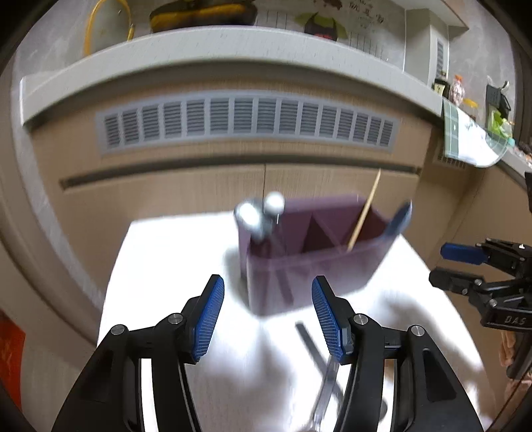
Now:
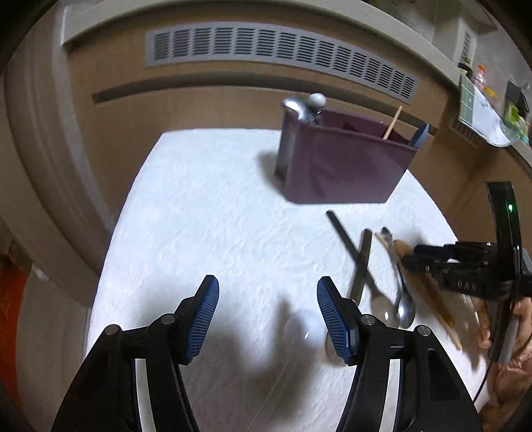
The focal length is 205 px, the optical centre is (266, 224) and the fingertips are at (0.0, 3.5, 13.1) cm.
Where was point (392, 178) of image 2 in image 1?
[372, 263]
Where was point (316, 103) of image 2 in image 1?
[271, 211]
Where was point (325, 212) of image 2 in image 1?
[294, 324]
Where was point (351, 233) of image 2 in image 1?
[321, 346]
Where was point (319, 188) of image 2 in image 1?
[288, 290]
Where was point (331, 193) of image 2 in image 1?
[301, 295]
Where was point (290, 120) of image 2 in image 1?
[244, 231]
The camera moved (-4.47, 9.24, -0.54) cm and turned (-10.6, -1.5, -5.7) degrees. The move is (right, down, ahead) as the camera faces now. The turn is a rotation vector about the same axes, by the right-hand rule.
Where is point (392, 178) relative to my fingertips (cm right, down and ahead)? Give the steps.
Same point in image 1: (372, 263)
Lens distortion: too large to triangulate
Depth by eye: about 24.5 cm
Right of the camera: about 17.8 cm
Down from the camera: about -6.5 cm
Offset = (right, down, depth) - fingertips = (17.8, -6.5, 24.5) - (0.0, 3.5, 13.1) = (17.8, -10.0, 11.4) cm
Would the fingertips close on that exact spot? no
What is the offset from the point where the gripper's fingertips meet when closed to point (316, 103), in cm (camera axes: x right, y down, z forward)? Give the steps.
Same point in image 1: (271, 211)
Lens distortion: too large to triangulate
Depth by eye: about 21.2 cm
Right of the camera: about 6.1 cm
Down from the camera: about -14.7 cm
Offset = (right, down, depth) - fingertips = (6.1, -14.7, 21.2) - (0.0, 3.5, 13.1) = (6.1, -18.2, 8.1) cm
Would the fingertips close on that exact spot? no
